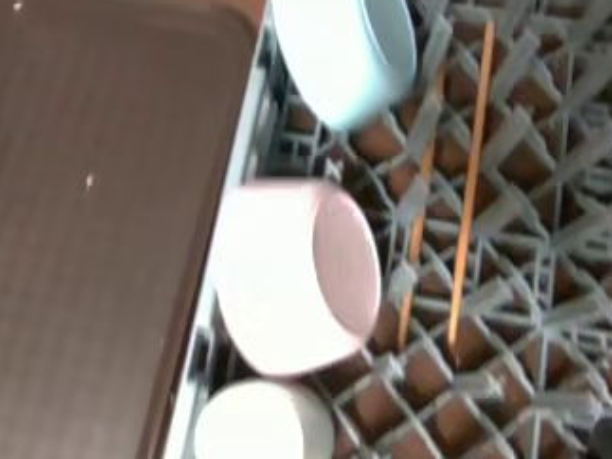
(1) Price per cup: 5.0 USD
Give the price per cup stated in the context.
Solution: 5.0 USD
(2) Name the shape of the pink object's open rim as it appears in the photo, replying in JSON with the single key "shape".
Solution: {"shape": "oval"}
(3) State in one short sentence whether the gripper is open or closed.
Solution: The gripper can't be clearly seen in this photo, so its state can't be told.
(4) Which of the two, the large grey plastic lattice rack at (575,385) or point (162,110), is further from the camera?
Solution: point (162,110)
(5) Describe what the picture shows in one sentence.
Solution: Three cups, one light blue, one pink and one white, sit along the edge of a grey lattice rack holding two thin orange-brown sticks, next to a dark brown tray-like surface.
